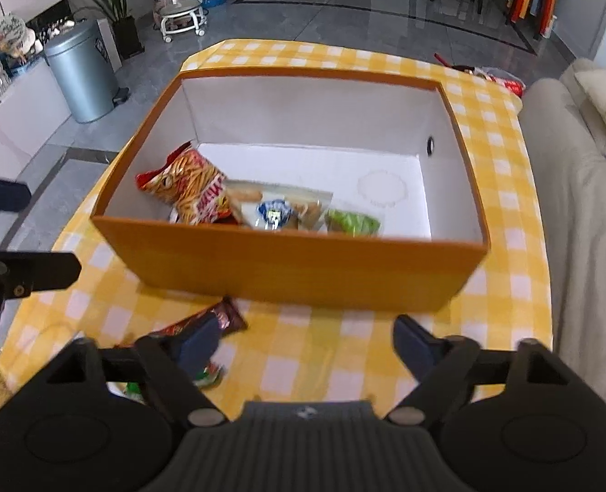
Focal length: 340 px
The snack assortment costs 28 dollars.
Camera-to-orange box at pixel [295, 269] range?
roughly 9.7 inches
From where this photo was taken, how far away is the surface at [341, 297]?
roughly 11.0 inches
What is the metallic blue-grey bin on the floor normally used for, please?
Holding rubbish.
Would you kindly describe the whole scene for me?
An open box with a white interior sits on a table covered by a checked cloth, with some packaged items inside it and a few more on the cloth. Black gripper parts show along the bottom and left edges. Behind the table are a grey tiled floor, a bin and a potted plant, with a pale sofa on the right.
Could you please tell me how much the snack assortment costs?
28 dollars.
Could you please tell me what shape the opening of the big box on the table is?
The opening of the box is roughly rectangular.
